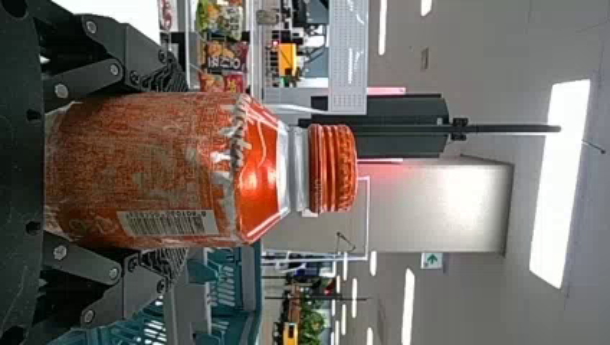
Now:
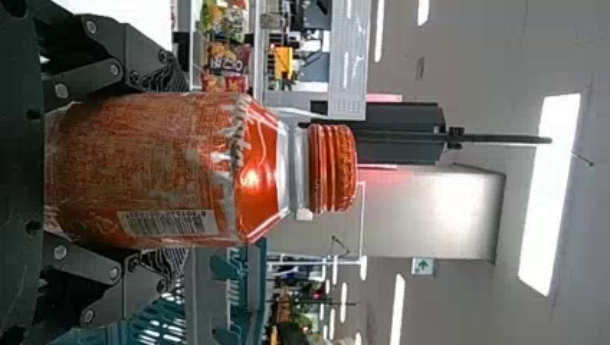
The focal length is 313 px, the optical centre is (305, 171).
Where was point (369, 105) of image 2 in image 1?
[370, 99]
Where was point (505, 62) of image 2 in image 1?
[511, 49]
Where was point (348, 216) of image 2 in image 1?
[353, 212]
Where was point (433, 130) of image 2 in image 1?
[436, 121]
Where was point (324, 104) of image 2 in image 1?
[324, 99]
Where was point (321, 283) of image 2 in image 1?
[332, 279]
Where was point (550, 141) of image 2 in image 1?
[559, 129]
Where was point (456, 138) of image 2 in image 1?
[460, 129]
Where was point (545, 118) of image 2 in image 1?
[554, 106]
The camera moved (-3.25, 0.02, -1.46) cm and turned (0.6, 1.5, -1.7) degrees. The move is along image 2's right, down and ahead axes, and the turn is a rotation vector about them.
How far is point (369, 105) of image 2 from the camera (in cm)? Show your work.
Same point in image 1: (370, 99)
Lens distortion: small
Without the rotation = (370, 99) rotated by (-0.6, -1.5, 1.7) degrees = (363, 105)
Parallax in x = 363 - 369 = -6 px, too small to triangulate
Estimated depth: about 168.5 cm
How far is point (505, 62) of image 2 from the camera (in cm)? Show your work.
Same point in image 1: (511, 49)
Lens distortion: small
Without the rotation = (511, 49) rotated by (-0.6, -1.5, 1.7) degrees = (502, 61)
Parallax in x = 502 - 505 = -3 px, too small to triangulate
Estimated depth: about 250.1 cm
